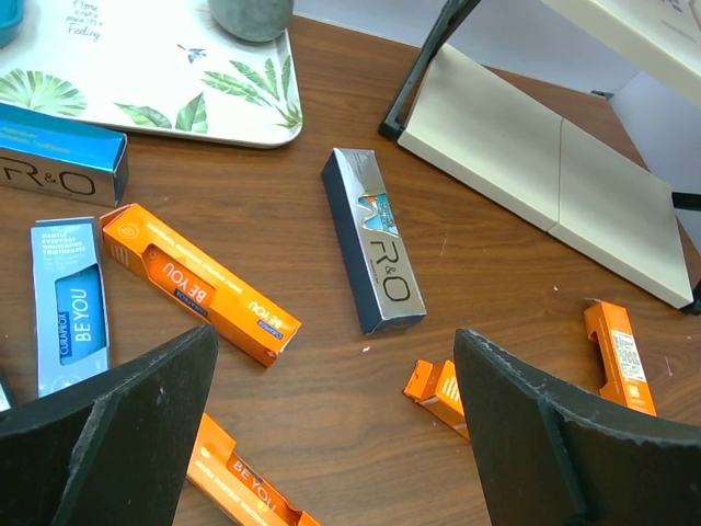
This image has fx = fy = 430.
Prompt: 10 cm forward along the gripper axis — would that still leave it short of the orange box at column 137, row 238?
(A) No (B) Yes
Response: B

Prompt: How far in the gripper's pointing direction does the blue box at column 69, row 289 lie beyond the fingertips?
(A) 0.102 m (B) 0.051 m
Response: A

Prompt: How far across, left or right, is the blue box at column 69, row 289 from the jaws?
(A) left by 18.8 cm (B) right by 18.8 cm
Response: A

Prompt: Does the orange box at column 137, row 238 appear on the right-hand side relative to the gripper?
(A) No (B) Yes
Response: A

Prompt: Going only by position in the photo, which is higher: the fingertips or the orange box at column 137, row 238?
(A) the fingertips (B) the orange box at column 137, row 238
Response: B

